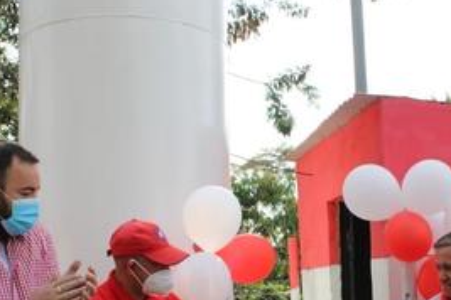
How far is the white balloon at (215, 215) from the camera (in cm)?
356.8
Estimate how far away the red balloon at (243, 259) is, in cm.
374.6
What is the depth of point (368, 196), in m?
3.885
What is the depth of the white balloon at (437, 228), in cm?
392.0
